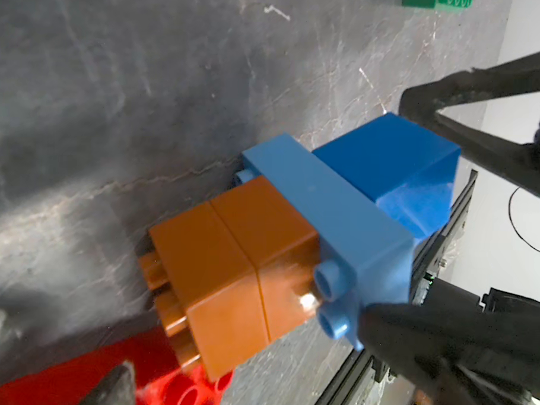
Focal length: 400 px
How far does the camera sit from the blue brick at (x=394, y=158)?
12.9 centimeters
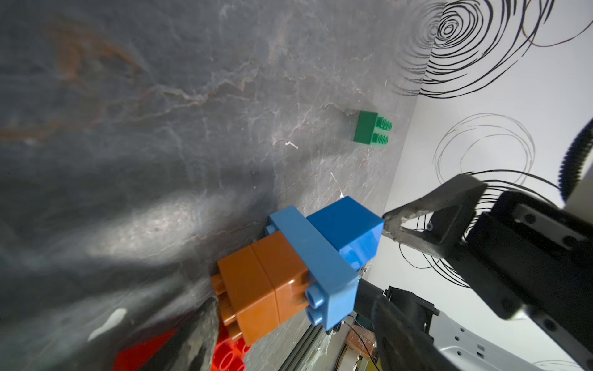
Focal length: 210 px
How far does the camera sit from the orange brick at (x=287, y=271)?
10.1 centimeters
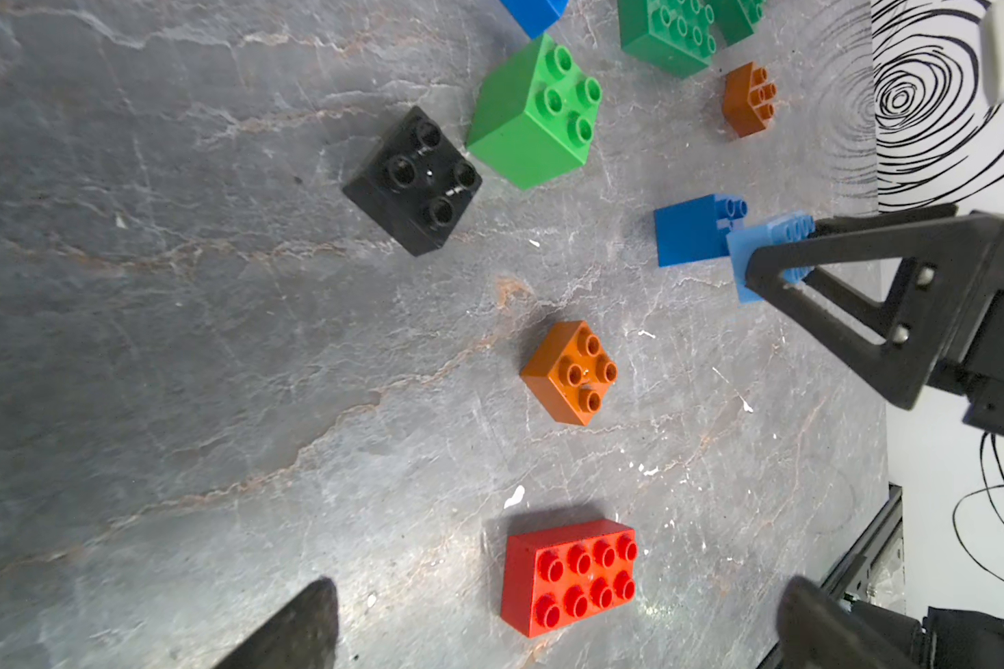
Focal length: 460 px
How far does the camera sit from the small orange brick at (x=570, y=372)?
19.4 centimeters
